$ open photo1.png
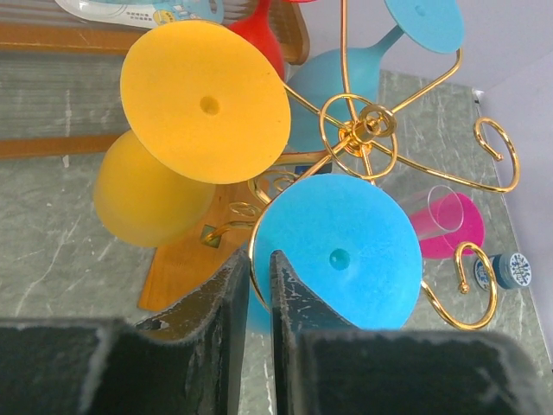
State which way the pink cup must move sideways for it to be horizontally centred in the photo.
left

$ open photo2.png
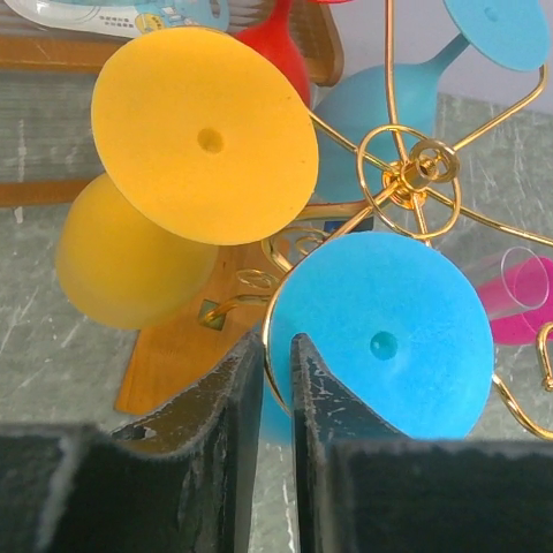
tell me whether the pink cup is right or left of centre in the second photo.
right

